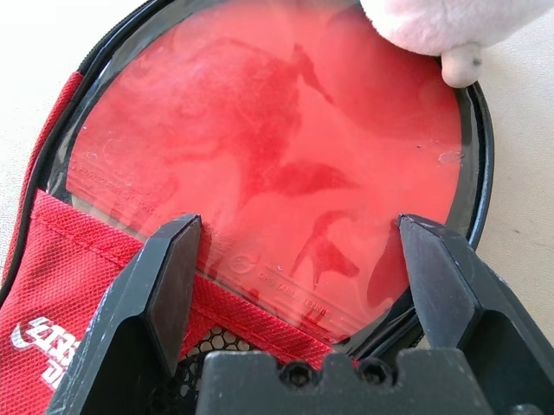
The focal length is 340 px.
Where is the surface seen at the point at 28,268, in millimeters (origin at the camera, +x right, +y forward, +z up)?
(-88, 122, -22)

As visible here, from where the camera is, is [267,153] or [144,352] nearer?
[144,352]

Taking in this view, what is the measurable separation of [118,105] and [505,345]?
0.168 meters

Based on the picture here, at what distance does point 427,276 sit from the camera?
0.106 metres

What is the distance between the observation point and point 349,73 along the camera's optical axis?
164mm

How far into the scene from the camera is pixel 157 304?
0.078 metres

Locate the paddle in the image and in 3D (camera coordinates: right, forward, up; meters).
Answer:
[277,146], at (0.002, 0.152, 0.028)

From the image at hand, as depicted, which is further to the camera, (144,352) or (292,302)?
(292,302)

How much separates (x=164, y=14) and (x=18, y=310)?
5.93 inches

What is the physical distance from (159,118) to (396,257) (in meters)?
0.120

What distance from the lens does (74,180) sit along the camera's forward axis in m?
0.143

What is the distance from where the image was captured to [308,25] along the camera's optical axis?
17.2 centimetres

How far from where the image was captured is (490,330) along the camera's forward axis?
77 mm

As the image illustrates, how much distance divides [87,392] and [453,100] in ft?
0.585

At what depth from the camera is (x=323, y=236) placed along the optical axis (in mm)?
140

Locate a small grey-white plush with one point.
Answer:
[434,25]

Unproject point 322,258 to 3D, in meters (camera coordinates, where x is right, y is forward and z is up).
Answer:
(0.020, 0.136, -0.020)

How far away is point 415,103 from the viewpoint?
161mm
